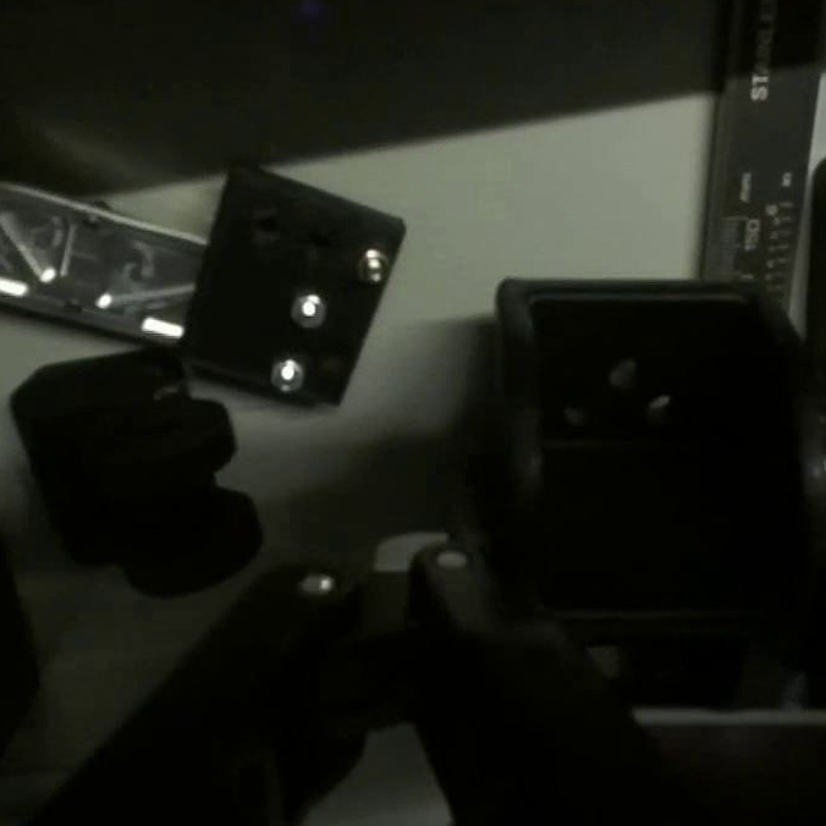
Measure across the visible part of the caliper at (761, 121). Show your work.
Physical span ~ 1.7 cm
Edge pixels: (714, 116), (812, 127)
Span in pixels = sqrt((812 - 714)**2 + (127 - 116)**2) = 99 px
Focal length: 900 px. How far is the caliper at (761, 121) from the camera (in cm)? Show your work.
Depth = focal length * physical span / span in pixels = 900 * 1.7 / 99 = 15.5 cm
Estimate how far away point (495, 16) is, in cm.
14.8
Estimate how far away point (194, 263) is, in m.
0.159
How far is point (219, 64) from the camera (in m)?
0.150
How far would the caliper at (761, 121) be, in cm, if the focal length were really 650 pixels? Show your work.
Depth = focal length * physical span / span in pixels = 650 * 1.7 / 99 = 11.2 cm
